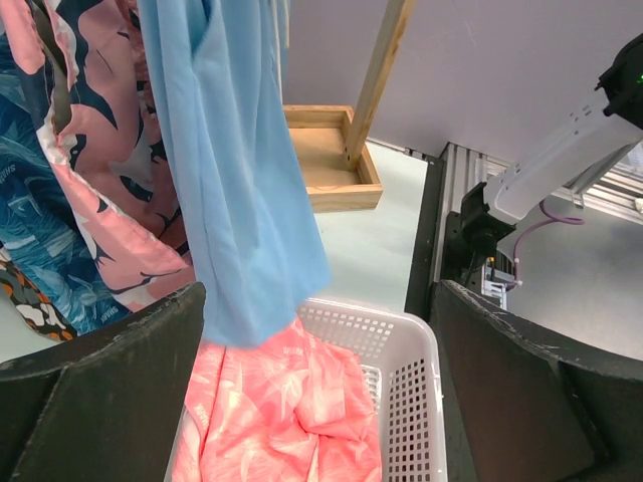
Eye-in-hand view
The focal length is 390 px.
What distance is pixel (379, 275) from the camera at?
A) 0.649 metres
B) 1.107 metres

A

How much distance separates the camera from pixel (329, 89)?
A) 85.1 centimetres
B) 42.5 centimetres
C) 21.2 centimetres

A

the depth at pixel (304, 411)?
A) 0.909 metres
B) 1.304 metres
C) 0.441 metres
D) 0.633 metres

C

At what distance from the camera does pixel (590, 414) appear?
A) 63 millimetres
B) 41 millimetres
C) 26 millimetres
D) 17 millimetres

A

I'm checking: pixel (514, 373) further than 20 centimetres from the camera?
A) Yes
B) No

B

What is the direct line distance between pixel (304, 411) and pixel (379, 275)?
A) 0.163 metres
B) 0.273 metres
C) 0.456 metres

B

